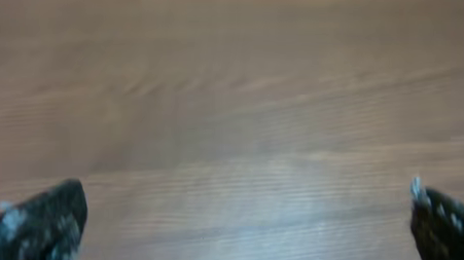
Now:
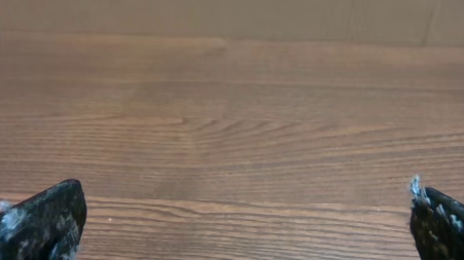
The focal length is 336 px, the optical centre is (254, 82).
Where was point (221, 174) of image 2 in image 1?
[149, 141]
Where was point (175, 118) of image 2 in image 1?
[98, 86]
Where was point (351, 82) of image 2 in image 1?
[262, 28]
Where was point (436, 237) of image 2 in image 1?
on the gripper
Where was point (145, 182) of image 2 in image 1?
[81, 159]
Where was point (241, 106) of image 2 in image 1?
[160, 65]
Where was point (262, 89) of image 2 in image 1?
[180, 44]
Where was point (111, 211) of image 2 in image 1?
hidden
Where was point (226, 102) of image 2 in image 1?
[146, 62]
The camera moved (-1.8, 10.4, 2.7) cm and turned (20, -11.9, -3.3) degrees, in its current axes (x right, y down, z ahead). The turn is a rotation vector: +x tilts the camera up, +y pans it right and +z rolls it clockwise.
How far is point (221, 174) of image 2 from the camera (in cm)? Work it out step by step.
In image 1: (149, 141)
Lens distortion: small
Corrected for the turn = (149, 141) rotated by (-20, 11.9, 3.3) degrees = (207, 265)
Disparity in y = 265 - 174 = 91 px
Pixels from centre = 265 - 82 = 183 px
Depth = (focal length * move down - pixels from centre * move ahead) / disparity = (336 * 10.4 - 183 * 2.7) / 91 = (3494.4 - 494.1) / 91 = 3000.3 / 91 = 33.0 cm
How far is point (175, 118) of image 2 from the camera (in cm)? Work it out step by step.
In image 1: (98, 86)
Lens distortion: small
Corrected for the turn = (98, 86) rotated by (-20, 11.9, 3.3) degrees = (167, 197)
Disparity in y = 197 - 118 = 79 px
Pixels from centre = 197 - 82 = 115 px
Depth = (focal length * move down - pixels from centre * move ahead) / disparity = (336 * 10.4 - 115 * 2.7) / 79 = (3494.4 - 310.5) / 79 = 3183.9 / 79 = 40.3 cm
